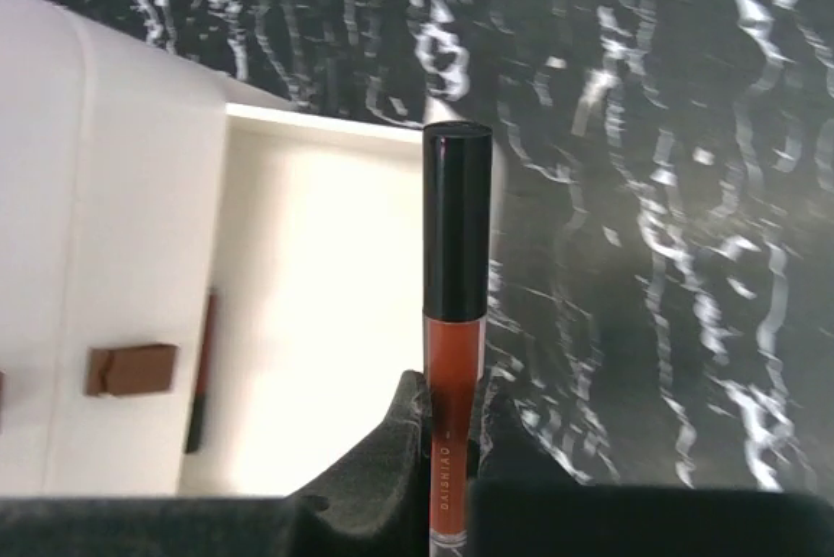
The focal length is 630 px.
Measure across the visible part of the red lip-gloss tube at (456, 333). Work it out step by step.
True size ~ 1.3 cm
Opposite edges: (424, 333), (483, 333)
Apparent size = 483 - 424 = 59 px
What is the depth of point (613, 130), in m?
0.323
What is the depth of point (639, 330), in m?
0.328
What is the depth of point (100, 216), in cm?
23.7
